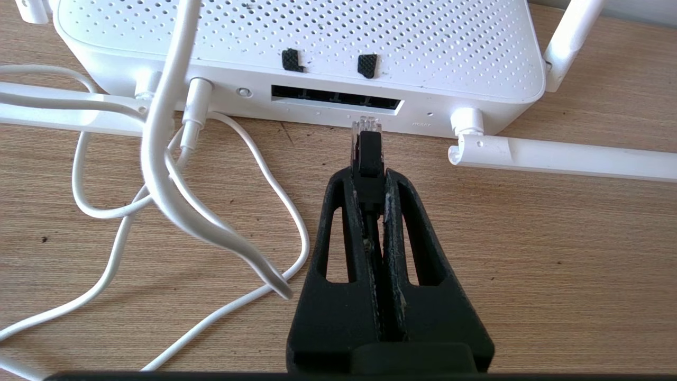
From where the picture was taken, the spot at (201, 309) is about 0.131m away.
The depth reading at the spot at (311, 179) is 0.159m.
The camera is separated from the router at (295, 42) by 0.143m.
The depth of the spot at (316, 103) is 0.157m.
